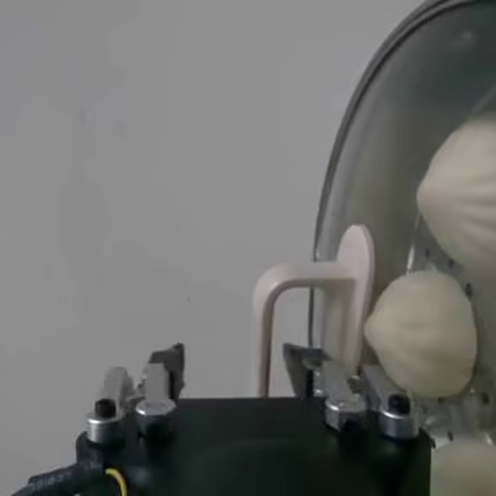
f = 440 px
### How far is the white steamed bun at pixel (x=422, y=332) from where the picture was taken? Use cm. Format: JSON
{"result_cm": 25.1}

